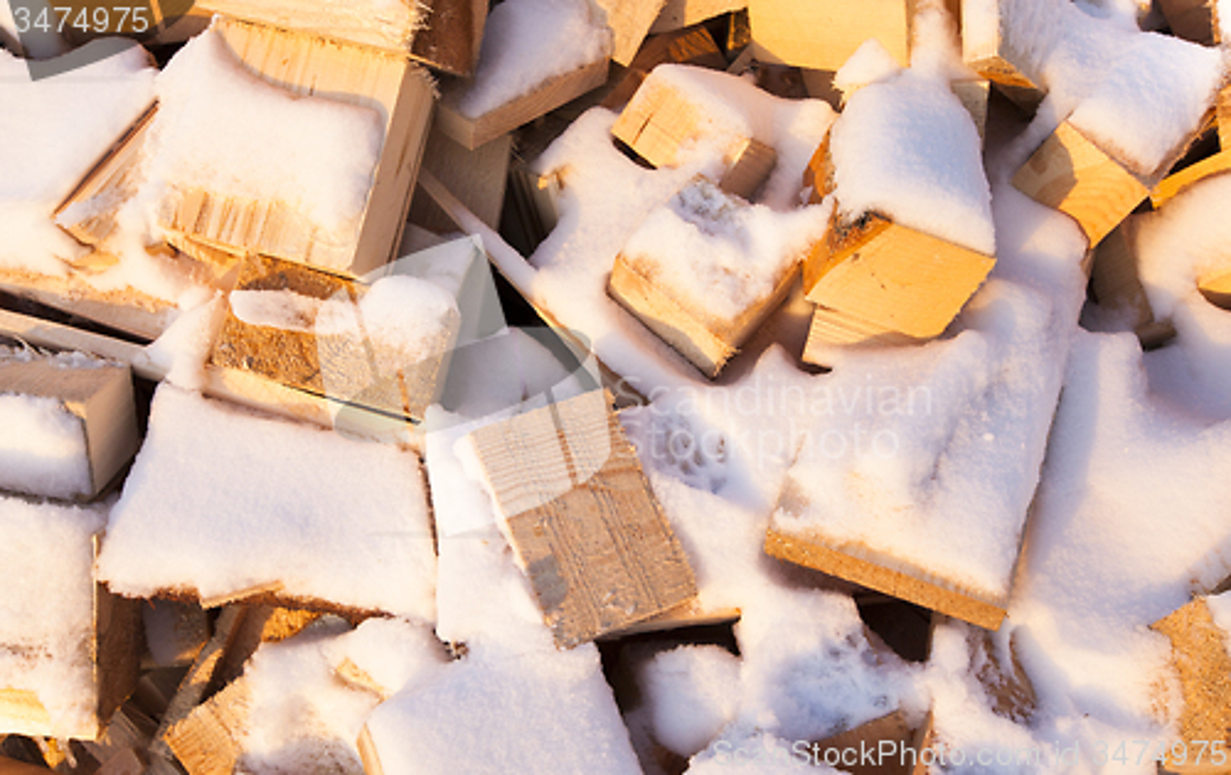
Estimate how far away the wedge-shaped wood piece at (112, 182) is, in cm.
142.7
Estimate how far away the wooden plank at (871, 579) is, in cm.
132.1
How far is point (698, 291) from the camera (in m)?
1.374
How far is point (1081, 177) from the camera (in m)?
1.406
